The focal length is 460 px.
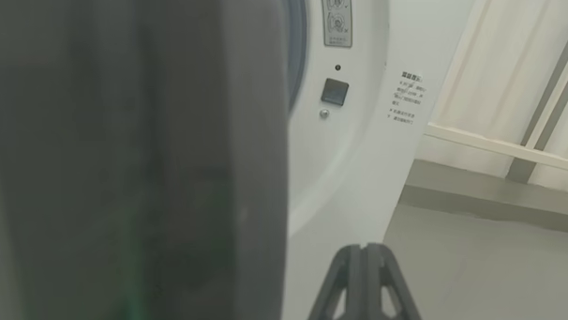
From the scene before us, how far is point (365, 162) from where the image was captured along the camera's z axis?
45.1 centimetres

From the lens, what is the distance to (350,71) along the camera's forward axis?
0.43 meters

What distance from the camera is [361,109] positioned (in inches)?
17.36

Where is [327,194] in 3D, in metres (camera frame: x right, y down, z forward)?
(0.043, 0.035, 0.459)

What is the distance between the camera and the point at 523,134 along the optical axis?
1.58m

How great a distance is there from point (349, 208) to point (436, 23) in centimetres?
19.5

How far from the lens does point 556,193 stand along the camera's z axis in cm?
169.3

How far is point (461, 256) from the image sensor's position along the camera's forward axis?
1.19 m

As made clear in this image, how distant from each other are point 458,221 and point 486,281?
0.34 m

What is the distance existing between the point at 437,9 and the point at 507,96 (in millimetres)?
1286

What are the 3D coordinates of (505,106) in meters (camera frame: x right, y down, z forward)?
(0.771, -0.193, 1.528)

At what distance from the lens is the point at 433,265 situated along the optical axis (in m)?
1.11

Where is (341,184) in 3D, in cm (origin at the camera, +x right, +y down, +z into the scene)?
(5.7, 2.5, 45.5)

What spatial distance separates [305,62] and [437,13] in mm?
125

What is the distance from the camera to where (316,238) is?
47.5 centimetres

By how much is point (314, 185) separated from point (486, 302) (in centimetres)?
77.2

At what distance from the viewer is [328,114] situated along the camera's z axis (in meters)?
0.45

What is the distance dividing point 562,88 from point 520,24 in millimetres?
303
